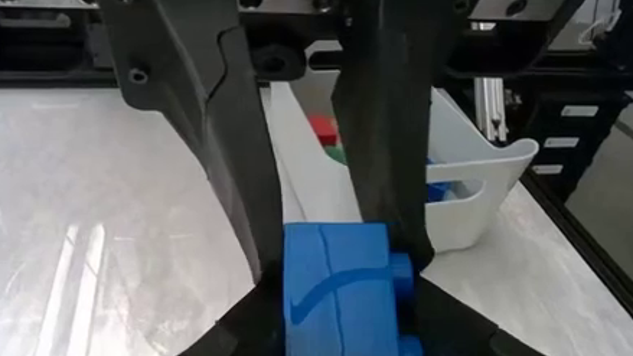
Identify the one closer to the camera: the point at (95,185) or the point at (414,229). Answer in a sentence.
In the comparison between the point at (95,185) and the point at (414,229), the closer to the camera is the point at (414,229).
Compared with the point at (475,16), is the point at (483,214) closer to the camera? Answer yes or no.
no
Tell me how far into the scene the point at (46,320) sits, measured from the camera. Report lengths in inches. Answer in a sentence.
As far as I can tell, the point at (46,320) is 9.8 inches from the camera.
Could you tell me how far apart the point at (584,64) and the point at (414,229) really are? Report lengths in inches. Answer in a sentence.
The Euclidean distance from the point at (584,64) to the point at (414,229) measures 23.6 inches.
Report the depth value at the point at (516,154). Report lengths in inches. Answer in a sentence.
The depth of the point at (516,154) is 12.4 inches.
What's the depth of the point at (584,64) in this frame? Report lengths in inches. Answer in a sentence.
The point at (584,64) lies at roughly 23.3 inches from the camera.
